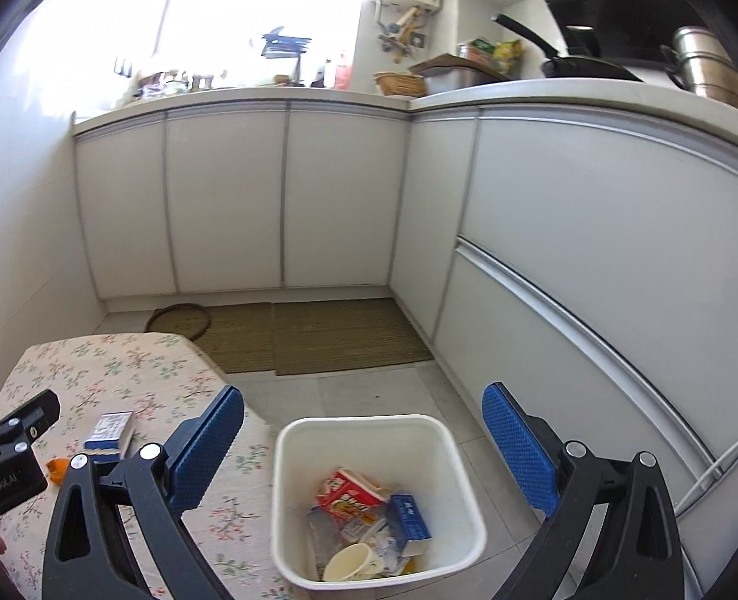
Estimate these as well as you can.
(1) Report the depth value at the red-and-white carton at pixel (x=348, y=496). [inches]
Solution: 15.5in
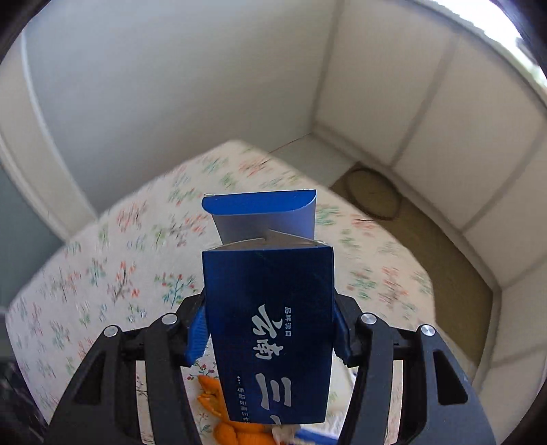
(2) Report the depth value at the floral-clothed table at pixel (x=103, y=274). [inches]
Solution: 8.8in
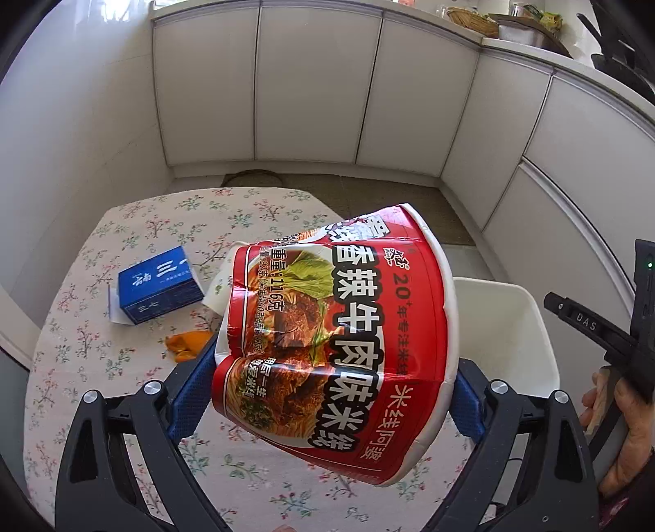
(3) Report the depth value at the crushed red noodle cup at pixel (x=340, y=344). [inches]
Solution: 3.0in
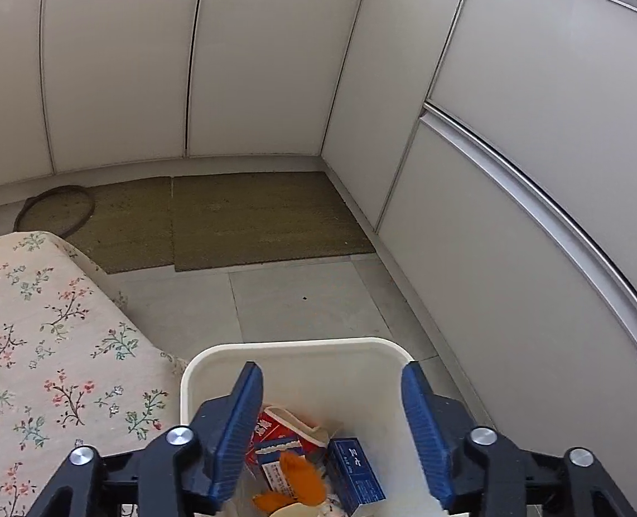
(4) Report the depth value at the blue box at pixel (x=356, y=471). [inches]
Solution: 14.2in
